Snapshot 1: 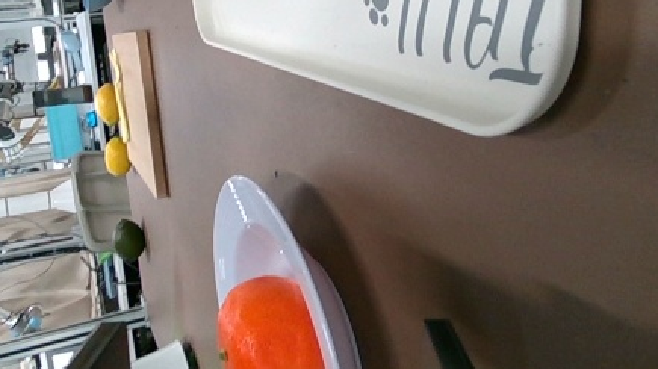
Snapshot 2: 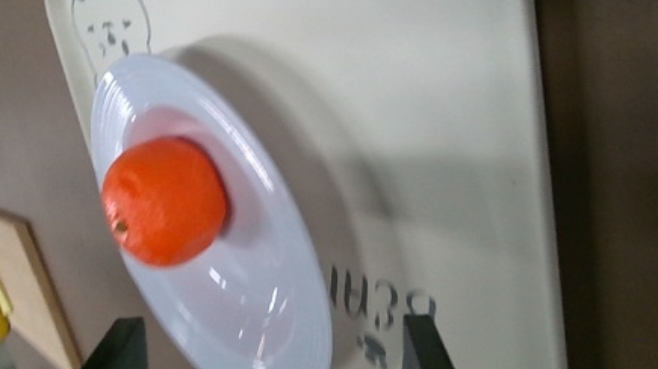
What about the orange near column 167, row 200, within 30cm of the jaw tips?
yes
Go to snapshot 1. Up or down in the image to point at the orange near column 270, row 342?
down
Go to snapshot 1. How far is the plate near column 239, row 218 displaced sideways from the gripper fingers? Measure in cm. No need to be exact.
4cm left
